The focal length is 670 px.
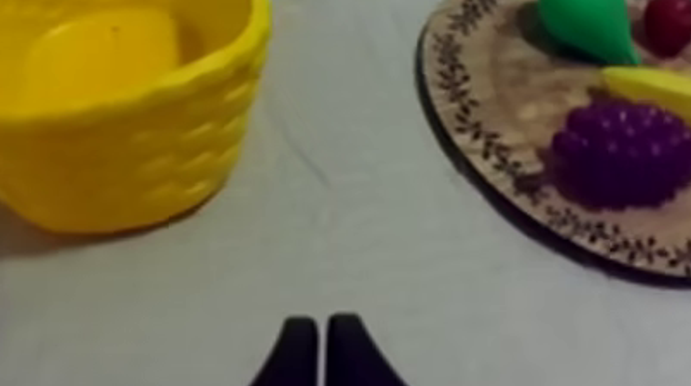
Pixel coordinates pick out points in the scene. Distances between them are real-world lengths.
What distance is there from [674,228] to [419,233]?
158 millimetres

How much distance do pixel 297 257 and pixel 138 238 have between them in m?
0.089

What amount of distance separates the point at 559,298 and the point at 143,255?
0.739 feet

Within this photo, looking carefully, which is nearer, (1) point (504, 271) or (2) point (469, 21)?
(1) point (504, 271)

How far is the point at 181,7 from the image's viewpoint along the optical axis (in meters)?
0.462

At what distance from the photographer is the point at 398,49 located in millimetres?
469

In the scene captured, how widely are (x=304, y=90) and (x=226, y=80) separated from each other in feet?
0.483

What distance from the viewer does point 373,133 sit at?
415 mm

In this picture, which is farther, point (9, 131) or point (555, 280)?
point (555, 280)

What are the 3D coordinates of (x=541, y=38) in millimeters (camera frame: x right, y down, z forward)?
(150, -116, 483)

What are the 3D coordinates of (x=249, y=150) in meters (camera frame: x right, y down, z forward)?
(-0.058, -0.026, 0.402)

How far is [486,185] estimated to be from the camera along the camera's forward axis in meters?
0.384

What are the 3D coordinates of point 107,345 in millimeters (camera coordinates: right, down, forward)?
(-119, 77, 315)

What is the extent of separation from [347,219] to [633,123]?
0.175m

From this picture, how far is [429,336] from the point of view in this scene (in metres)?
0.328

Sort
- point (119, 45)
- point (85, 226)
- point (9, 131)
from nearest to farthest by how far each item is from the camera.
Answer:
point (9, 131) < point (85, 226) < point (119, 45)

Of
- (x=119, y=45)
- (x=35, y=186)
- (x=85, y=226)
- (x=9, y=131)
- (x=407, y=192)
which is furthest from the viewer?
(x=119, y=45)

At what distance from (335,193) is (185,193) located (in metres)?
0.088

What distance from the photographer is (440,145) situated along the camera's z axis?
41.0 centimetres

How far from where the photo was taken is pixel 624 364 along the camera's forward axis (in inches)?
12.51

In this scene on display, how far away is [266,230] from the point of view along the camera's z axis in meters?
0.366

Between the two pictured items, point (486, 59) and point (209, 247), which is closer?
point (209, 247)

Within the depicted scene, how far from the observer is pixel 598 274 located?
353 mm
